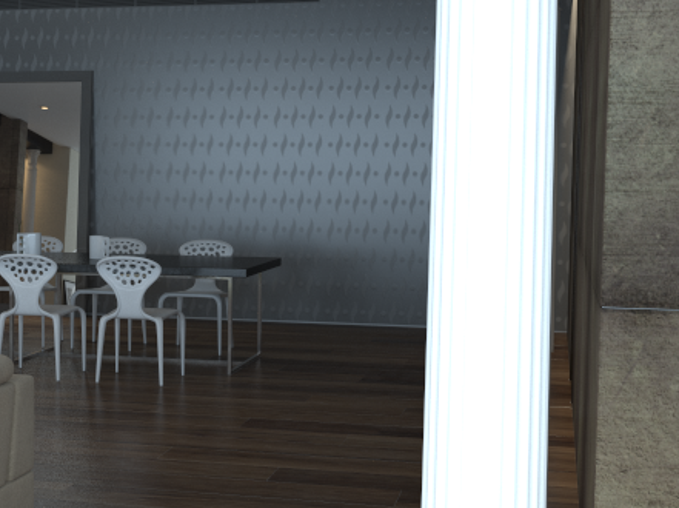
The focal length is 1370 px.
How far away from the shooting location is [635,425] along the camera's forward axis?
13.3ft

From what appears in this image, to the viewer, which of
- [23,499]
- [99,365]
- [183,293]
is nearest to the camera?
[23,499]

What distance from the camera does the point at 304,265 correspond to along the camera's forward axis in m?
12.4

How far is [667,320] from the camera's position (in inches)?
158

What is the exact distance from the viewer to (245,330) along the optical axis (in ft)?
38.6

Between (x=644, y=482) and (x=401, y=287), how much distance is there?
27.0ft

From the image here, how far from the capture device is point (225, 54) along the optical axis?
12.4 metres

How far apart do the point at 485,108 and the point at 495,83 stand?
0.04m

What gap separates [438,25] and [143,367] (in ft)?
25.3

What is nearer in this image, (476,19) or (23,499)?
(476,19)

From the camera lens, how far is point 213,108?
1243 cm

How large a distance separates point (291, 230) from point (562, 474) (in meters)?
6.25

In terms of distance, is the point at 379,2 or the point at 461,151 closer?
the point at 461,151

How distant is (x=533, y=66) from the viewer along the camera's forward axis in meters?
1.93

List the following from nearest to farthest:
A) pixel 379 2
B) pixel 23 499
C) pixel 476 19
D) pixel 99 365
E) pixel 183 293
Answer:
pixel 476 19 → pixel 23 499 → pixel 99 365 → pixel 183 293 → pixel 379 2

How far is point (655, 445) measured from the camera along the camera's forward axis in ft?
13.2

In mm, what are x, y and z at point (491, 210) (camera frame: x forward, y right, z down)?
(1931, 208, -60)

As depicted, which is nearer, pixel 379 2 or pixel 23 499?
pixel 23 499

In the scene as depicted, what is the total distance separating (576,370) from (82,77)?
6.80 metres

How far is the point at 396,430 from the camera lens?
24.3ft

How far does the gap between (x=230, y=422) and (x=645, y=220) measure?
12.8ft

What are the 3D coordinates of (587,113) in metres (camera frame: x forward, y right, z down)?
(6.54, 1.14, -0.65)

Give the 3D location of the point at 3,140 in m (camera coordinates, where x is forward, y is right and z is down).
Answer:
(12.68, -3.17, -1.08)
